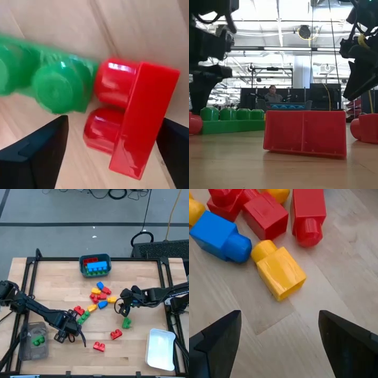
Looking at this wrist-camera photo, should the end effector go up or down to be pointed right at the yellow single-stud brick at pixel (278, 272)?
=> up
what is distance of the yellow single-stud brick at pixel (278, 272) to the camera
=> about 6.2 inches
